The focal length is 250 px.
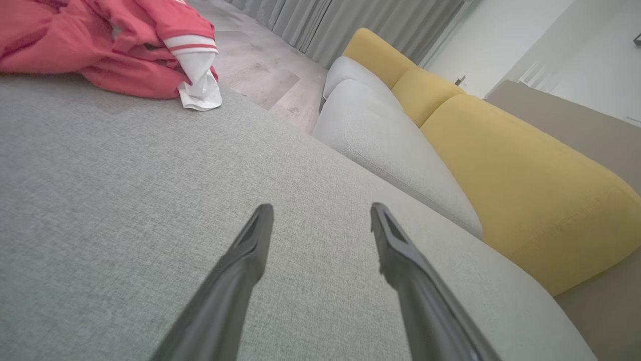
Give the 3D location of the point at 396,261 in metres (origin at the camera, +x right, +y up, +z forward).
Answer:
(0.025, -0.023, 0.080)

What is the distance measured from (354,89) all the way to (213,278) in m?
1.263

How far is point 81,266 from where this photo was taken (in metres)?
0.128

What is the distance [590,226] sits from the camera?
0.613m

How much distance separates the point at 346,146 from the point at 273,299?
513 millimetres

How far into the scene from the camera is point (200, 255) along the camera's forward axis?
165mm

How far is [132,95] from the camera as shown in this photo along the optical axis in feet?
0.785

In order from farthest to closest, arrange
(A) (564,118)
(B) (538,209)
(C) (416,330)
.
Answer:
(A) (564,118) → (B) (538,209) → (C) (416,330)

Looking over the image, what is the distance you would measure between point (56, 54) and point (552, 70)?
2309 mm

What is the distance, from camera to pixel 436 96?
1619 mm

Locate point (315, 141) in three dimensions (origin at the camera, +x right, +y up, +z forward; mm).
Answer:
(-9, 86, 426)

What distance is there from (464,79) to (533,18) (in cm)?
56.4

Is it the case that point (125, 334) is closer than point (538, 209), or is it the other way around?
point (125, 334)

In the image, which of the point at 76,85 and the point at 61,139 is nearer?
the point at 61,139

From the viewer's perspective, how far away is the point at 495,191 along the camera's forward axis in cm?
84.6

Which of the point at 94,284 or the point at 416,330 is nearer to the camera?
the point at 416,330

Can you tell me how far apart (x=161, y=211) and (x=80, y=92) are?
152mm

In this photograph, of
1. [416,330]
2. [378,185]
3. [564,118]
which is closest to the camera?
[416,330]

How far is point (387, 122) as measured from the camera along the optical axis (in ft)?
2.992

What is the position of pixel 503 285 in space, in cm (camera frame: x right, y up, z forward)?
(29.5, -15.1, 38.6)

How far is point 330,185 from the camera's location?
0.314 metres

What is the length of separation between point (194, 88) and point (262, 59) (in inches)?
78.22

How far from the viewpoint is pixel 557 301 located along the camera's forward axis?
773mm
